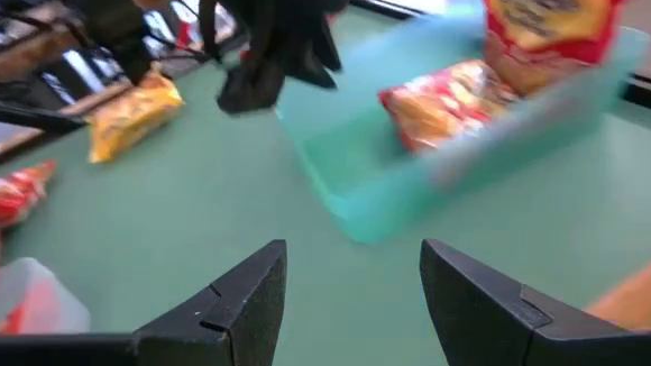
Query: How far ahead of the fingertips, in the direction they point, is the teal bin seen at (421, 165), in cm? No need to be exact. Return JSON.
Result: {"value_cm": 16}
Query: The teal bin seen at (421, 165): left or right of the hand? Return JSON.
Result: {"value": "right"}
